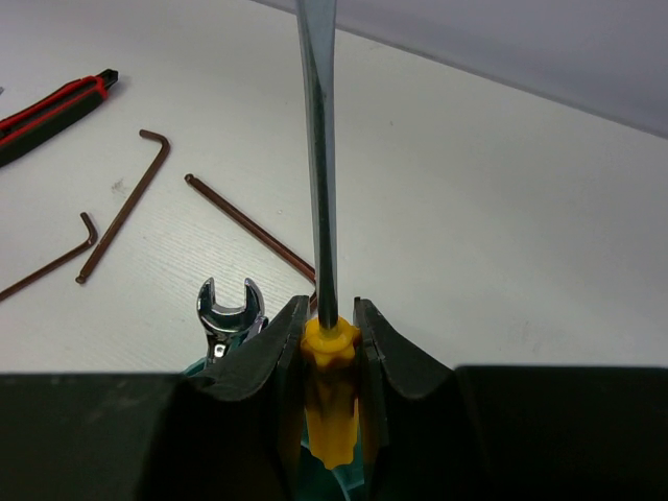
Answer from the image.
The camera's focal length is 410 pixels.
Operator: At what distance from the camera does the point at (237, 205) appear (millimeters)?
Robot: About 335 millimeters.
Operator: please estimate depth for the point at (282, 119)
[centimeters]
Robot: About 37.3 centimeters.
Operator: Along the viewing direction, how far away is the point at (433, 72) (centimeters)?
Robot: About 39.3 centimeters.
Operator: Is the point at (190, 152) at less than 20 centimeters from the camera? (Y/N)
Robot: N.
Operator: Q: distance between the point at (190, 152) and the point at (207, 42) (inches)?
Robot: About 5.6 inches.
